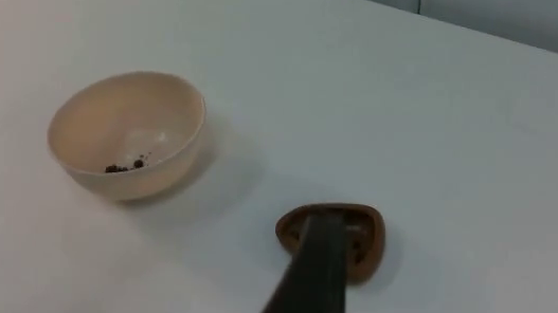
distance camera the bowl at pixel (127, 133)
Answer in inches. 26.2 inches
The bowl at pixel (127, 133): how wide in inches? 5.4 inches
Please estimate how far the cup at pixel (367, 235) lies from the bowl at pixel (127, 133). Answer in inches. 10.9 inches
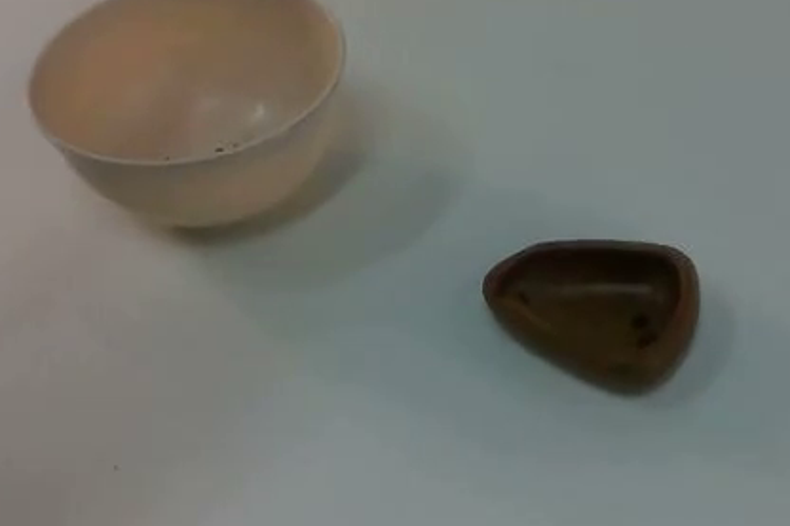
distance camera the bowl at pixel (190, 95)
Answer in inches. 23.6 inches
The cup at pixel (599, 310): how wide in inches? 3.5 inches
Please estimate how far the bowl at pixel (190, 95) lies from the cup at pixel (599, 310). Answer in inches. 9.9 inches
